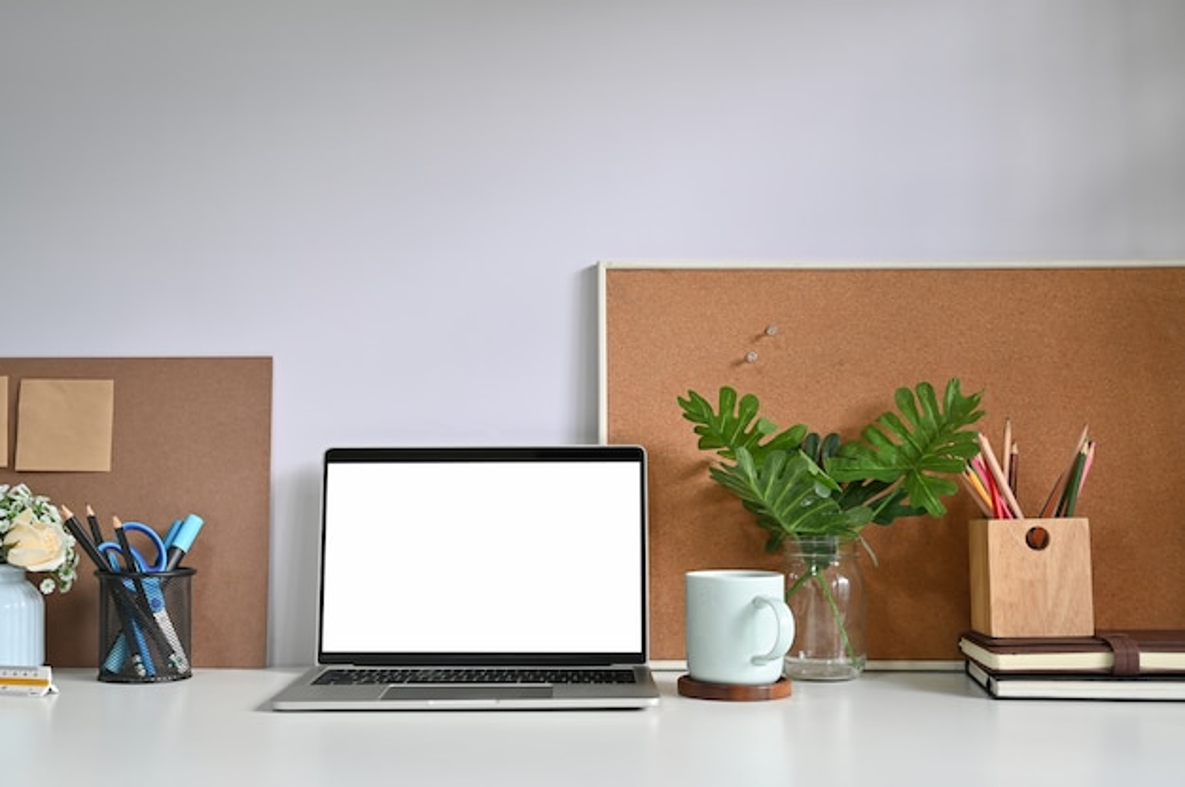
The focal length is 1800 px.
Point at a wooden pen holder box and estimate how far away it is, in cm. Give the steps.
Pixel: (1032, 577)
Edges: (970, 538), (1093, 617)
Apparent size = √((1093 − 970)² + (617 − 538)²) = 146 px
Actual size ≈ 12.9 cm
Distance = focal length × actual size ÷ apparent size = 1800 × 12.9 ÷ 146 = 159.0 cm
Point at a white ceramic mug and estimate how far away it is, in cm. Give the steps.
Pixel: (737, 627)
Edges: (733, 572), (741, 683)
Apparent size = √((741 − 733)² + (683 − 572)²) = 111 px
Actual size ≈ 9.4 cm
Distance = focal length × actual size ÷ apparent size = 1800 × 9.4 ÷ 111 = 152.4 cm
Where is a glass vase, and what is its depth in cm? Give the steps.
Pixel: (826, 610)
Edges: (822, 536), (828, 680)
Apparent size = √((828 − 822)² + (680 − 536)²) = 144 px
Actual size ≈ 13.1 cm
Distance = focal length × actual size ÷ apparent size = 1800 × 13.1 ÷ 144 = 163.8 cm
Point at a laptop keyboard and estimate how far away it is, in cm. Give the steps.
Pixel: (464, 676)
Edges: (317, 680), (631, 676)
Apparent size = √((631 − 317)² + (680 − 676)²) = 314 px
Actual size ≈ 27.6 cm
Distance = focal length × actual size ÷ apparent size = 1800 × 27.6 ÷ 314 = 158.2 cm
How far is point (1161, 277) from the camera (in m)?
1.720
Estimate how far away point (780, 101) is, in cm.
174.9
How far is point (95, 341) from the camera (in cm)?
174.3
